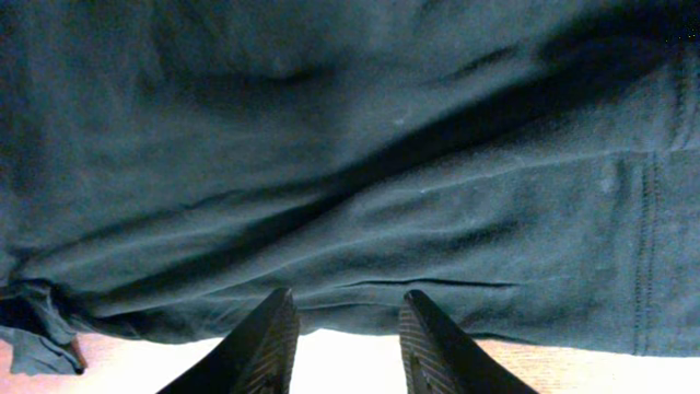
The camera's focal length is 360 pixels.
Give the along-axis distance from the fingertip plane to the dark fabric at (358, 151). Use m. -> 0.069 metres
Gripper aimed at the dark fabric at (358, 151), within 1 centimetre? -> nope
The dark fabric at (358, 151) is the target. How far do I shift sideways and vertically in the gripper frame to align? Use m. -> 0.004 metres to the right, 0.027 metres up
